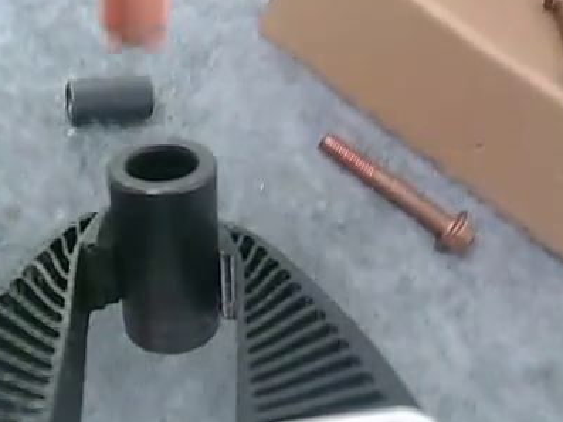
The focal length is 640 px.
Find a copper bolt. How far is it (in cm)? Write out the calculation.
Position in the image: (453, 231)
Endpoints: (341, 140), (471, 243)
Span in pixels = sqrt((471 - 341)^2 + (243 - 140)^2) = 166 px
True span ≈ 6.8 cm
Depth = focal length * true span / span in pixels = 640 * 6.8 / 166 = 26.2 cm
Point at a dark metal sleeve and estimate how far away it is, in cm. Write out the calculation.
Position in the image: (99, 99)
Endpoints: (65, 102), (153, 99)
Span in pixels = sqrt((153 - 65)^2 + (102 - 99)^2) = 88 px
True span ≈ 3.6 cm
Depth = focal length * true span / span in pixels = 640 * 3.6 / 88 = 26.2 cm
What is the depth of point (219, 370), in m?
0.22
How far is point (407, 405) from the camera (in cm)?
8.0
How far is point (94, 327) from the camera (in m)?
0.22
